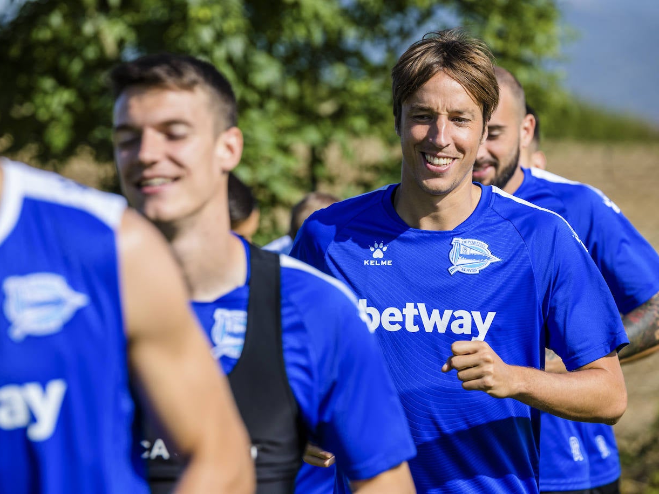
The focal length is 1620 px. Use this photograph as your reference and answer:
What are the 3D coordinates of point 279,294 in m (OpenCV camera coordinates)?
(-0.13, 0.12, 4.14)

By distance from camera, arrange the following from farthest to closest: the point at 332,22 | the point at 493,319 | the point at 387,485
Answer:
the point at 332,22 → the point at 493,319 → the point at 387,485

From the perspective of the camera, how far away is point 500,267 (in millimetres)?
5593

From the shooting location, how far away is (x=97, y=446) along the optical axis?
120 inches

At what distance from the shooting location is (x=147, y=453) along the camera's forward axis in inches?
153

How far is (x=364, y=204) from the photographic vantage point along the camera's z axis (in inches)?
242

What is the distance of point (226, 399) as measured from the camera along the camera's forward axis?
3.24m

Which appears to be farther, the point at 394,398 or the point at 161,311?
the point at 394,398

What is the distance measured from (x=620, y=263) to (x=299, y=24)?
5552 millimetres

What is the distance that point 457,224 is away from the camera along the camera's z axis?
5.81 meters

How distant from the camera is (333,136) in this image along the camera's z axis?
13516 millimetres

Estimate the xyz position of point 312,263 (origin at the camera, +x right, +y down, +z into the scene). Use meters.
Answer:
(-0.06, 0.06, 5.88)

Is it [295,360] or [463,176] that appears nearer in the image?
[295,360]

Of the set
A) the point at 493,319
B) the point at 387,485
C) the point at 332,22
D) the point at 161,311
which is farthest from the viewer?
the point at 332,22

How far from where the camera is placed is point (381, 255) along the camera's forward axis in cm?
578

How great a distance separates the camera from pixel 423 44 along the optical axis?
6058 millimetres

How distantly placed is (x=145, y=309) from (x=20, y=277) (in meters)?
0.24

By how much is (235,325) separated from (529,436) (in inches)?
71.9

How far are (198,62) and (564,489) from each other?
3.49 meters

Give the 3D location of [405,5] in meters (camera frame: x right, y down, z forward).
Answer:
(0.67, -2.15, 14.37)

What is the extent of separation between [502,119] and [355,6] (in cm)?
675

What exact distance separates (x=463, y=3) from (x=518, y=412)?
9.45 meters
